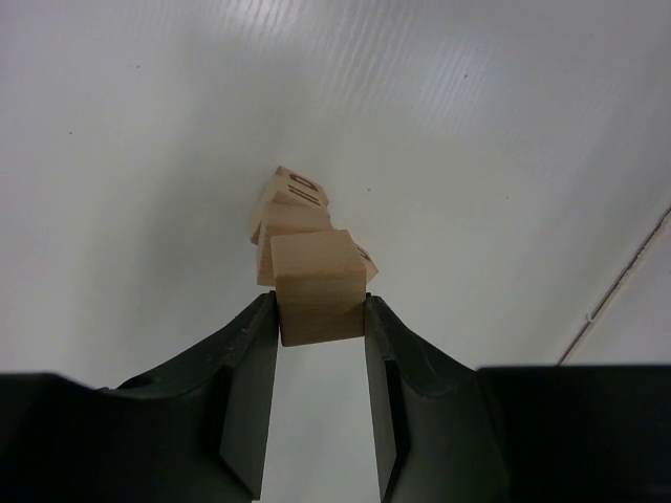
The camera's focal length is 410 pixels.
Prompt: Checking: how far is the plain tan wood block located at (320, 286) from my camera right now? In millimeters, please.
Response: 136 mm

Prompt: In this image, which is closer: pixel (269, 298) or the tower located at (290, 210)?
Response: pixel (269, 298)

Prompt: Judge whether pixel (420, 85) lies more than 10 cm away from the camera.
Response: yes

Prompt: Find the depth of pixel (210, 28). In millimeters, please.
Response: 208 mm

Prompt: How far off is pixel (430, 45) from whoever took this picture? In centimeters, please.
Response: 23.2 cm

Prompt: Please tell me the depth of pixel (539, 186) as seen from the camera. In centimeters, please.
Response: 28.5 cm

